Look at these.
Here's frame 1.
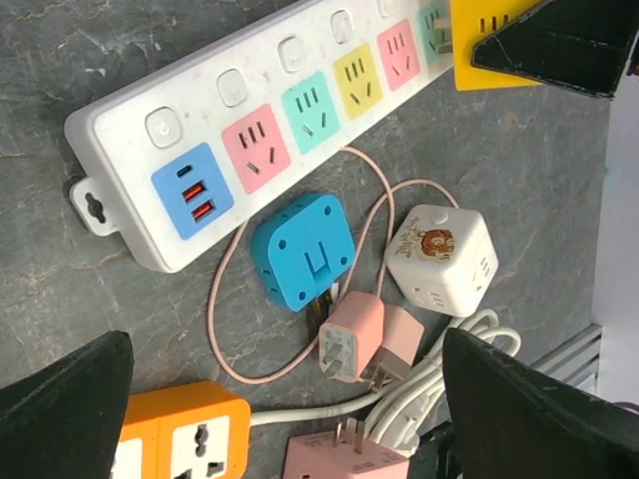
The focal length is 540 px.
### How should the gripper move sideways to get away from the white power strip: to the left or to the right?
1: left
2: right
2

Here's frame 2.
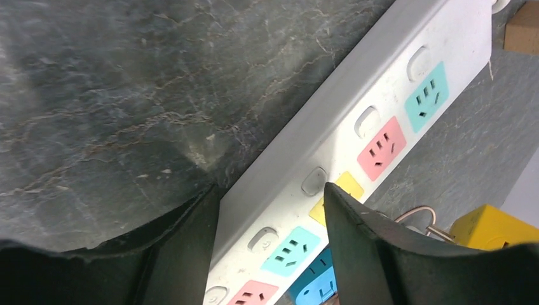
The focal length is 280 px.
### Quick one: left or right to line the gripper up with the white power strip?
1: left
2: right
2

